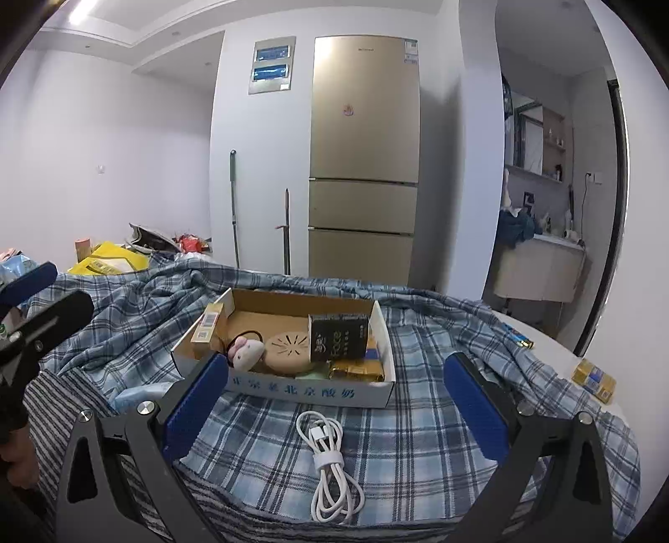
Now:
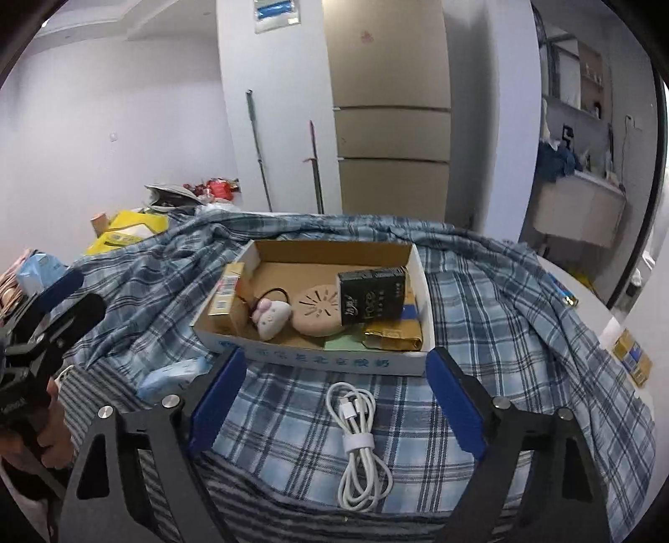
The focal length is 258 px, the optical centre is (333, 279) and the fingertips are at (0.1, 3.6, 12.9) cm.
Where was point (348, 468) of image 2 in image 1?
[320, 484]
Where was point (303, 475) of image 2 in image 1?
[275, 492]
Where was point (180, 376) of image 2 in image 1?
[157, 392]
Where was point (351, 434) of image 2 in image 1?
[322, 452]
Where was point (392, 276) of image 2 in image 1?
[357, 319]
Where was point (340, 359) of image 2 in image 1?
[309, 389]
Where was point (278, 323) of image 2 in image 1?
[252, 358]
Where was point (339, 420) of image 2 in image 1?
[309, 442]
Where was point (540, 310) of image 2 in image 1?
[494, 350]
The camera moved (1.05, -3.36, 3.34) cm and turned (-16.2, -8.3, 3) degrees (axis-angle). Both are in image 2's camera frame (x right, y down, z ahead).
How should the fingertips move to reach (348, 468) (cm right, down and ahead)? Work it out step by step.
Match in image 1: (320, 484)
Lens distortion: noticeable, but triangulation still works here
Corrected for the turn = (320, 484) rotated by (16.2, 8.3, -3) degrees = (364, 385)
Parallax in y = 385 - 468 = -83 px
Pixels from centre = 385 - 279 = 106 px
Depth = (focal length * move down - pixels from centre * move ahead) / parallax = (258 * (-3.36) - 106 * 3.34) / (-83) = (-866.88 - 354.04) / (-83) = -1220.92 / (-83) = 14.7 cm
Right of the camera ≈ 1.1 cm
Down from the camera ≈ 13.5 cm
From the fingertips = (right, down, depth) - fingertips = (1.1, 13.5, 14.7) - (0.1, 3.6, 12.9) = (1.0, 9.9, 1.8) cm
If I closed now, would that point be between the fingertips? no
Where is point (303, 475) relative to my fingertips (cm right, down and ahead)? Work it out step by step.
Match in image 1: (275, 492)
Lens distortion: too large to triangulate
Depth by eye ≈ 15.8 cm
Right of the camera ≈ -2.3 cm
Down from the camera ≈ 15.4 cm
From the fingertips = (right, down, depth) - fingertips = (-2.3, 15.4, 15.8) - (0.1, 3.6, 12.9) = (-2.4, 11.8, 2.9) cm
If I closed now, would that point be between the fingertips? no
